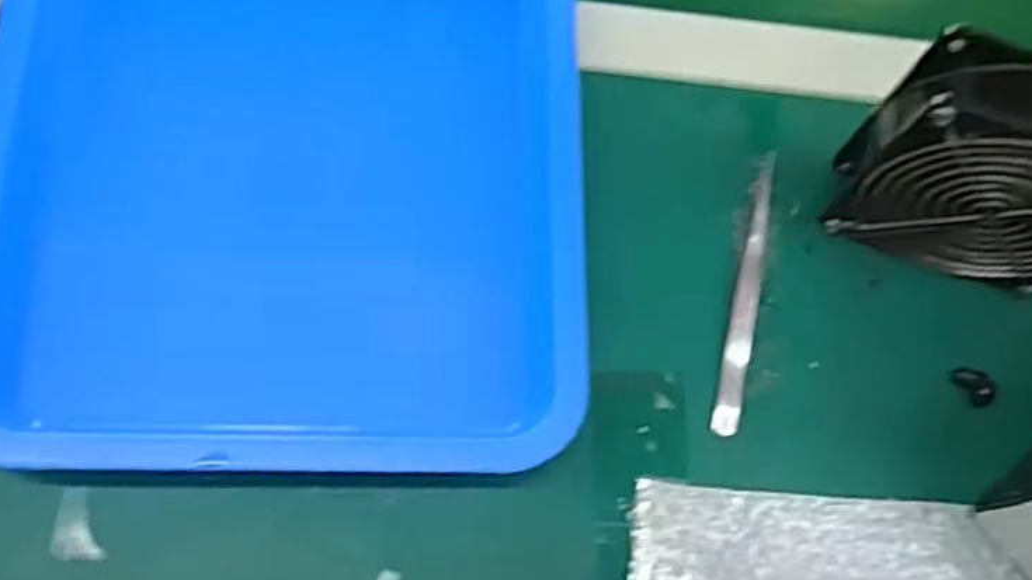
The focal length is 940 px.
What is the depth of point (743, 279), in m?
0.448
